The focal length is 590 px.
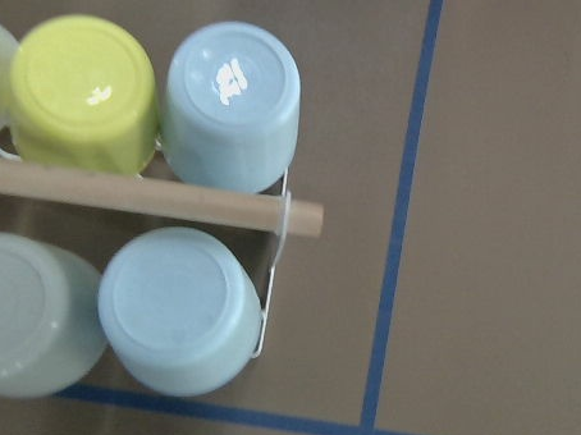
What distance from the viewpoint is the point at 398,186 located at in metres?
0.42

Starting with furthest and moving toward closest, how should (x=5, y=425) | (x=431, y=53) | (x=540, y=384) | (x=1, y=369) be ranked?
(x=431, y=53), (x=540, y=384), (x=5, y=425), (x=1, y=369)

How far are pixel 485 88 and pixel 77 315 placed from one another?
1.077 ft

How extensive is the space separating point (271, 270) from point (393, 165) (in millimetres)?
115

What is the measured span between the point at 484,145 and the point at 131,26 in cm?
26.8

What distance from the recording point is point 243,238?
1.327 feet

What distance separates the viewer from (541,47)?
44.3 cm

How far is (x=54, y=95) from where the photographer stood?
0.820 feet

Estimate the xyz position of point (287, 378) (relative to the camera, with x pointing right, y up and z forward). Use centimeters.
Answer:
(-0.2, -10.5, 39.2)

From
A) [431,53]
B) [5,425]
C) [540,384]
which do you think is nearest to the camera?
[5,425]

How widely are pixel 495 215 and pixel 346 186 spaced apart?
0.367ft

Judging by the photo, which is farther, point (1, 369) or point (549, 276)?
point (549, 276)

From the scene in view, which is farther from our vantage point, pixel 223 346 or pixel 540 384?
pixel 540 384

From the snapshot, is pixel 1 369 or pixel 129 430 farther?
pixel 129 430

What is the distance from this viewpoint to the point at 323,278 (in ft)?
1.32

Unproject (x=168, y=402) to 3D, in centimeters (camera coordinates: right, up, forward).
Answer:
(-7.6, -11.6, 38.5)

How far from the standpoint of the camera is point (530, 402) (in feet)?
1.31

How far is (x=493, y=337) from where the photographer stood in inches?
15.97

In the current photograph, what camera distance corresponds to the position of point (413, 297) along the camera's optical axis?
1.333 feet

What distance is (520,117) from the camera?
433 mm

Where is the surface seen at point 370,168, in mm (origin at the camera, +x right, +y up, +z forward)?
(57, 35, 419)

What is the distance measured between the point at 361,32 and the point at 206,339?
0.28m

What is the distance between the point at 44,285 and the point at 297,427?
0.21m
